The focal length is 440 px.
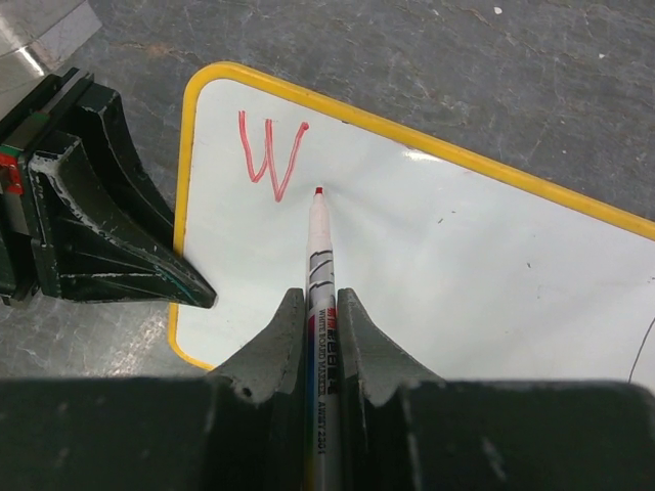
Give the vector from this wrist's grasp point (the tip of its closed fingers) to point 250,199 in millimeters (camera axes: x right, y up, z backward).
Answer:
(-36, 39, -61)

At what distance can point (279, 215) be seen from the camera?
0.212 meters

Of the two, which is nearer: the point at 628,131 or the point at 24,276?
the point at 24,276

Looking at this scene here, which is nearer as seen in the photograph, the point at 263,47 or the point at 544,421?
the point at 544,421

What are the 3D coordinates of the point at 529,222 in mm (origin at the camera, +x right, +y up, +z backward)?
(85, 10, -185)

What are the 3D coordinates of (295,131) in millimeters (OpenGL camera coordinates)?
(-13, 48, -184)

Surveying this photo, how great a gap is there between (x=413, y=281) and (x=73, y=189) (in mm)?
157

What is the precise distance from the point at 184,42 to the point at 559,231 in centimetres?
32.0

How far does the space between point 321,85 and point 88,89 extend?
0.201 meters

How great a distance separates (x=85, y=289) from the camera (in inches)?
9.18

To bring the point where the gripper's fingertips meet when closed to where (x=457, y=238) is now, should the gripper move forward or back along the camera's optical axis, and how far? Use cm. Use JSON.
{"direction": "forward", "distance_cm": 4.9}

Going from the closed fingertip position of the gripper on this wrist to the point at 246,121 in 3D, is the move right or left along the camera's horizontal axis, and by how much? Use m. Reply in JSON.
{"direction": "left", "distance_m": 0.033}

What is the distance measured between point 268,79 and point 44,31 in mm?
75

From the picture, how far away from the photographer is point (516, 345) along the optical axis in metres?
0.229

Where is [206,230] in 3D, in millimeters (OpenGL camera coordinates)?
(-63, 8, -229)

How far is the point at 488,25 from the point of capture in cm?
37.8

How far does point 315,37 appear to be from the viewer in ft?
1.205

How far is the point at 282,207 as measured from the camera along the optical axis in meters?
0.209

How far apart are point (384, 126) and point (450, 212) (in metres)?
0.047

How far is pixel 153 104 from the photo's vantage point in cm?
35.2

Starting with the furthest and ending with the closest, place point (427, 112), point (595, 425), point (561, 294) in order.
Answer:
point (427, 112)
point (561, 294)
point (595, 425)

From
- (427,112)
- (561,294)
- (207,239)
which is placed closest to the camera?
(561,294)

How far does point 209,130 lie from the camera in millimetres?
192

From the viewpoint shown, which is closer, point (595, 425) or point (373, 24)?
point (595, 425)

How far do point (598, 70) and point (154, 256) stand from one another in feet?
1.277

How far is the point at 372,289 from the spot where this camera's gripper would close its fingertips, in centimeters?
8.3

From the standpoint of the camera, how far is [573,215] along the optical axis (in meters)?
0.179
